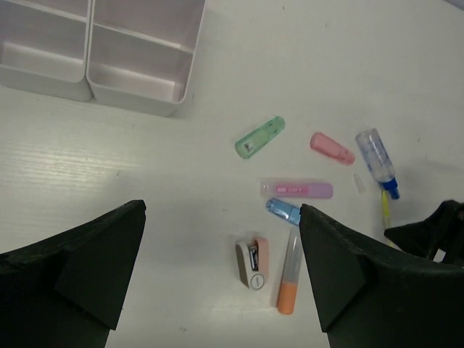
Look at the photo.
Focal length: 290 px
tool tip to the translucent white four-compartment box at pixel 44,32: 26 centimeters
